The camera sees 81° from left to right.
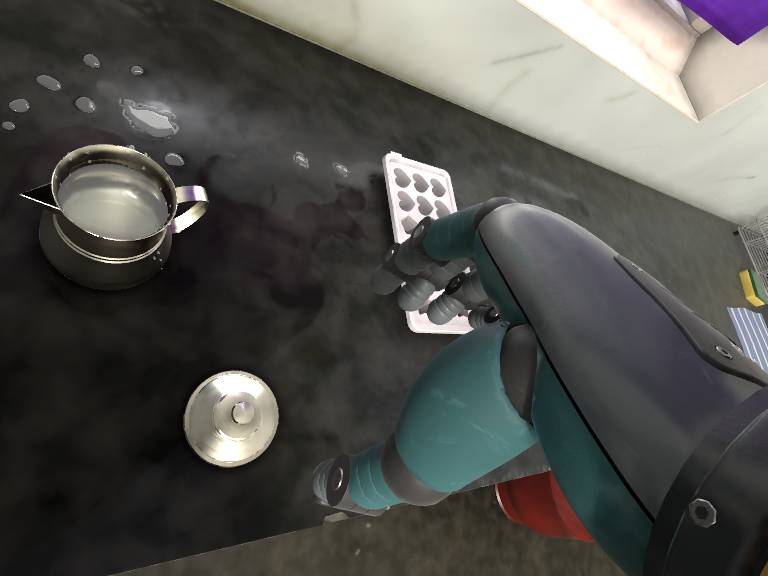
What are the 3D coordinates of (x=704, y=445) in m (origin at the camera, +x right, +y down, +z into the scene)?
(0.045, 0.022, 0.063)

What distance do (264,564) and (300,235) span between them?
0.97m

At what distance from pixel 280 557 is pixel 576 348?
4.164ft

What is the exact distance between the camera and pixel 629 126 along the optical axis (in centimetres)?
90.7

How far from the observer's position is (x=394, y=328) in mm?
527

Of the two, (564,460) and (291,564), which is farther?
(291,564)

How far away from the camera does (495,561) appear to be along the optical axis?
1478 millimetres

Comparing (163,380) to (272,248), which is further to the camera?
(272,248)

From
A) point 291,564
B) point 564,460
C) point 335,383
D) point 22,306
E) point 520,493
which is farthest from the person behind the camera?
point 520,493

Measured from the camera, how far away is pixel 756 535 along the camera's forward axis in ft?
0.17

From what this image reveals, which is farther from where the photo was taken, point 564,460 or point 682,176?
point 682,176

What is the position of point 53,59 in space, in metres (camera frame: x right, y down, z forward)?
(-0.305, -0.211, 0.413)

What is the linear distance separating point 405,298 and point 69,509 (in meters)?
0.29

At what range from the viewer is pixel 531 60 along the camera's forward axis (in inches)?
27.89

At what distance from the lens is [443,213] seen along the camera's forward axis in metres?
0.63

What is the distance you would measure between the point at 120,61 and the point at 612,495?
0.55 m

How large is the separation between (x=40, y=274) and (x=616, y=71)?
85.4 cm

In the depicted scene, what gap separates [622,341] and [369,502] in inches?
3.60

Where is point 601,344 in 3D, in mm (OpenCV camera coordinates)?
(40, 10, 81)

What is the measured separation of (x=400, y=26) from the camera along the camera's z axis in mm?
619

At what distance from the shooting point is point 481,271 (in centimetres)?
12.2

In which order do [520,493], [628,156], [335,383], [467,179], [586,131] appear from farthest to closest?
[520,493]
[628,156]
[586,131]
[467,179]
[335,383]

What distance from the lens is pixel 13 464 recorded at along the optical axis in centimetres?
30.2
